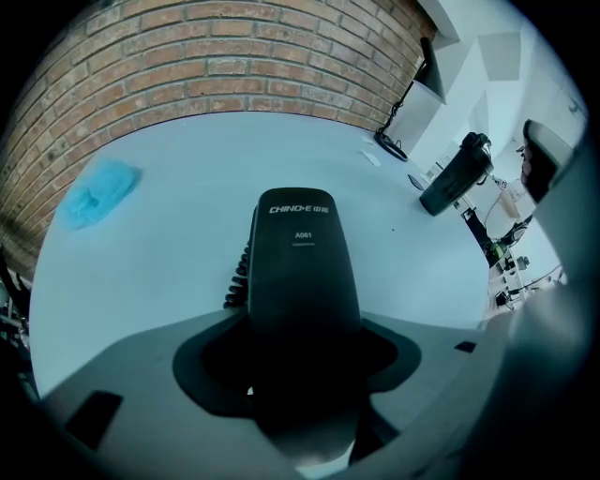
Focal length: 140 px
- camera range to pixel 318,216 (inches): 3.9
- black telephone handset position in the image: 302,272
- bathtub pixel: No bathtub in view.
